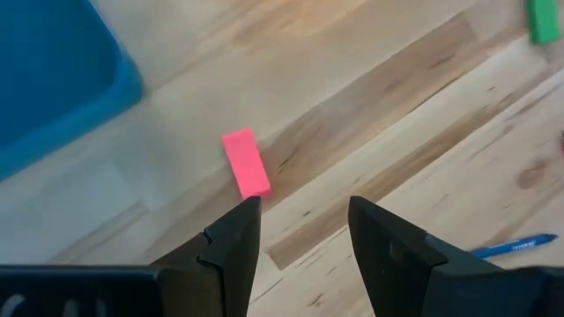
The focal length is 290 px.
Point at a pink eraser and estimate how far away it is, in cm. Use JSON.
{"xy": [245, 162], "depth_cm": 19.8}
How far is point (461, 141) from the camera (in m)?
0.231
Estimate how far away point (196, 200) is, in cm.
19.7
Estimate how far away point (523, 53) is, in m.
0.235
